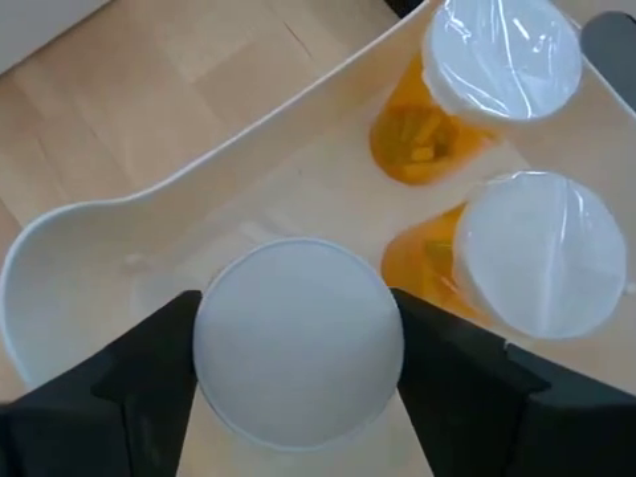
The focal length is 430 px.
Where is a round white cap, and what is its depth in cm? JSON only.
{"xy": [502, 47], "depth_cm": 11.9}
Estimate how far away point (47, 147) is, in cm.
18.1
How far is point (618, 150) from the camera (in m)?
0.150
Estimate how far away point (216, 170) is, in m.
0.147
